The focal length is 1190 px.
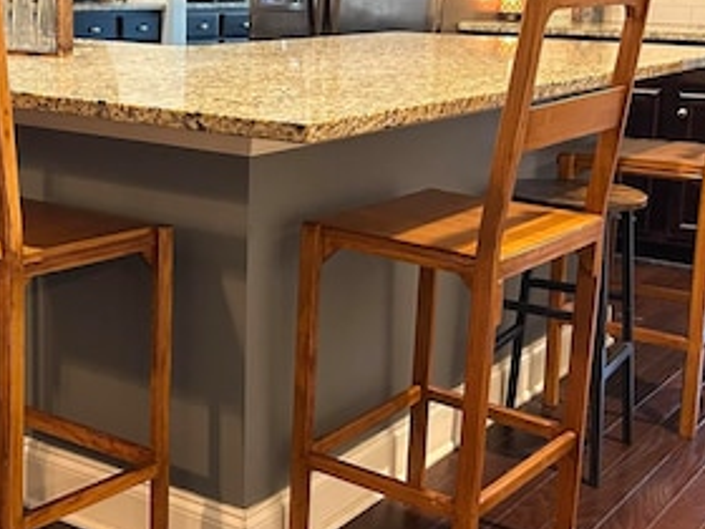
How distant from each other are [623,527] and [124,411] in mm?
1020

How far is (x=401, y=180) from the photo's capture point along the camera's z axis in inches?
95.5

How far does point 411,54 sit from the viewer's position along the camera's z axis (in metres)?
2.75

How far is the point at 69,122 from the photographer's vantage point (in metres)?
2.00

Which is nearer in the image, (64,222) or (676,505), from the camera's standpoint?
(64,222)

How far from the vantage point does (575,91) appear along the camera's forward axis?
229 cm

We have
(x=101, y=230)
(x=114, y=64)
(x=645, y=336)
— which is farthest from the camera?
(x=645, y=336)

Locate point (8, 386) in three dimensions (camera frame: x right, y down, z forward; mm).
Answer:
(-506, 181, 1721)

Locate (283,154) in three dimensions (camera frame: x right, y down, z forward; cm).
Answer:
(-12, -19, 202)

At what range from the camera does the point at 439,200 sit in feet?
7.47

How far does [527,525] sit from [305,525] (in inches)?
19.3

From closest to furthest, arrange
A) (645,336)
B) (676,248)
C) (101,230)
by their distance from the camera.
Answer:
(101,230), (645,336), (676,248)

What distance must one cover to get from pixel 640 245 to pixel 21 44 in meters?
3.00

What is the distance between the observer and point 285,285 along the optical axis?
2101 millimetres

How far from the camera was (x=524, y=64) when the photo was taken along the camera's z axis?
1.79 meters

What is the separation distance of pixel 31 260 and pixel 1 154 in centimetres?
18

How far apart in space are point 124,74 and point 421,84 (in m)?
0.53

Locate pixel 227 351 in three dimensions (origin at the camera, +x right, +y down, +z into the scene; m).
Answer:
(-0.22, 0.15, 2.07)

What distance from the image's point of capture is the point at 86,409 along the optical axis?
2241 mm

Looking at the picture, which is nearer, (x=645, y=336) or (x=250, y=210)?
(x=250, y=210)

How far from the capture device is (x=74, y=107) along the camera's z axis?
1.75 meters

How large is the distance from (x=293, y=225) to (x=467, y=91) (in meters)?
0.38
